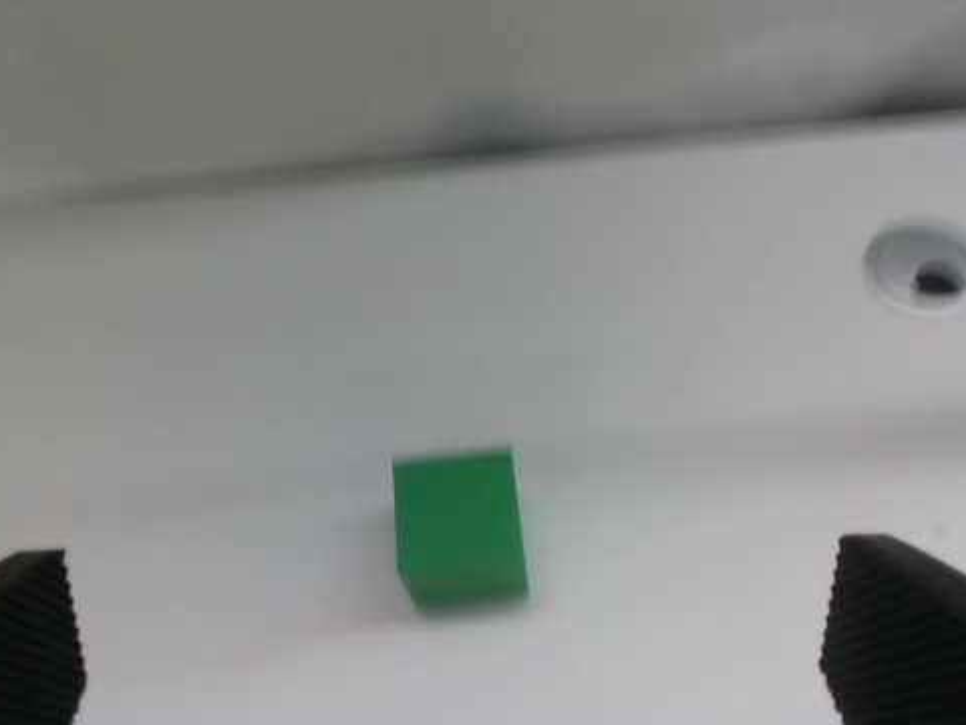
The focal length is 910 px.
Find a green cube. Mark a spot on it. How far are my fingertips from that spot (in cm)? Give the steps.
Where the fingertips would meet: pixel (470, 613), depth ≈ 11.9 cm
Green cube: pixel (459, 550), depth ≈ 36.3 cm
Forward = object depth - fingertip depth = 36.3 - 11.9 = 24.4 cm
Right of the fingertips ≈ 1.1 cm
Down from the fingertips ≈ 4.1 cm
Straight-line distance = sqrt(forward^2 + right^2 + down^2) = sqrt(24.4^2 + 1.1^2 + 4.1^2) = 24.8 cm
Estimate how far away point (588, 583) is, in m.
0.402
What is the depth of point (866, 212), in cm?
48.0
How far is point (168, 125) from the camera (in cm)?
51.5
